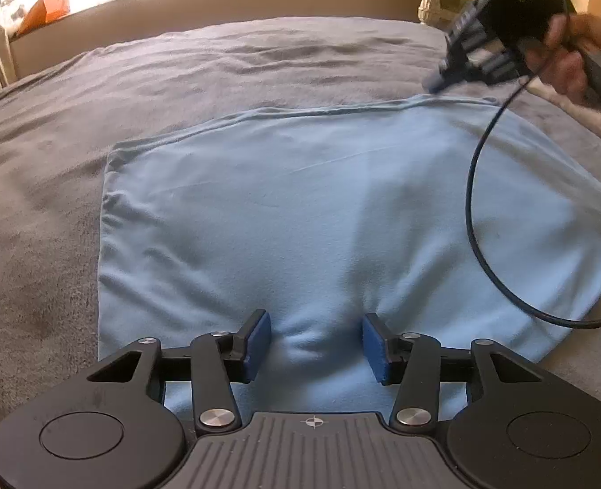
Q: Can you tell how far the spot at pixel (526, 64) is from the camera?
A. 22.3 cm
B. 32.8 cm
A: A.
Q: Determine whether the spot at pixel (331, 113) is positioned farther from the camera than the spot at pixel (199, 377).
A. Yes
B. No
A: A.
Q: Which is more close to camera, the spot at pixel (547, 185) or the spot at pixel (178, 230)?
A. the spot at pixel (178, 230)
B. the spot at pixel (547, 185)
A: A.
